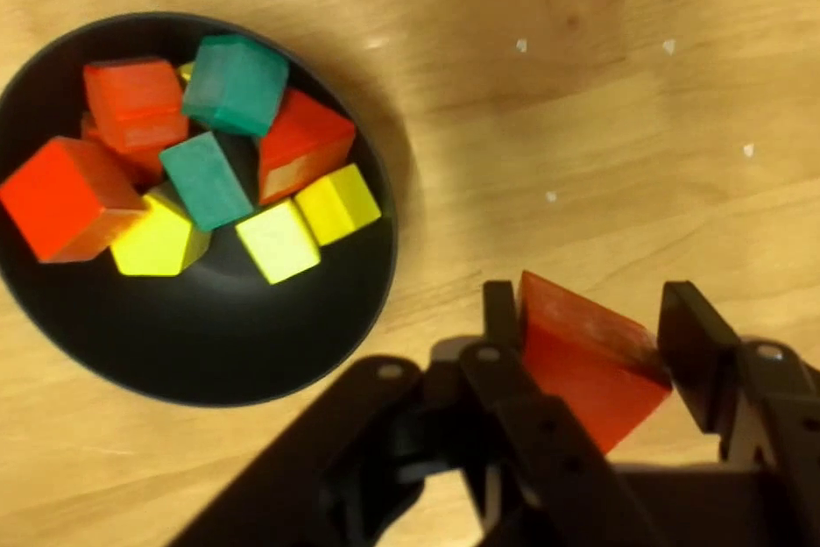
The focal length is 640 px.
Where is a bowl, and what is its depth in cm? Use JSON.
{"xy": [205, 337], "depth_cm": 33.3}
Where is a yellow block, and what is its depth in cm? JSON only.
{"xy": [337, 206], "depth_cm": 29.3}
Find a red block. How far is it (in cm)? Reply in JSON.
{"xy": [73, 203], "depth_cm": 25.9}
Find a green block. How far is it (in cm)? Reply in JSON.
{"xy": [240, 72], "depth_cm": 25.1}
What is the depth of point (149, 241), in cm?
29.1
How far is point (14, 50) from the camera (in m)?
0.302
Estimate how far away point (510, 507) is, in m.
0.095
